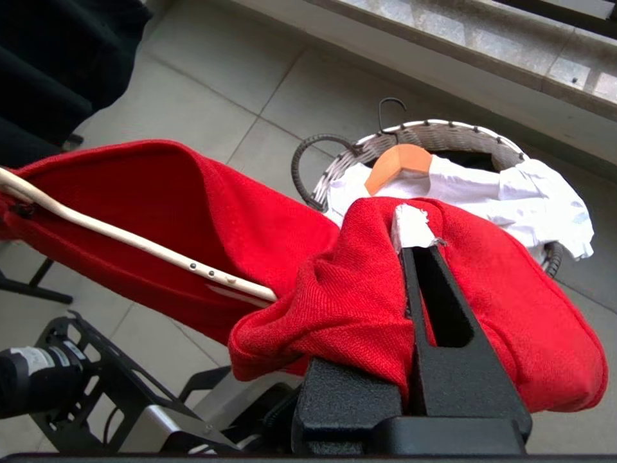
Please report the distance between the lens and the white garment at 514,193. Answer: 56.0 centimeters.
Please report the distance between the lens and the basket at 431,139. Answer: 69.1 centimeters.
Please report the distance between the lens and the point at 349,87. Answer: 114.4 centimeters.
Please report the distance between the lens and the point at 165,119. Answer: 140.0 centimeters.
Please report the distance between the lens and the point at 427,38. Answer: 78.0 centimeters.
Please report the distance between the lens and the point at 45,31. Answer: 61.0 centimeters.
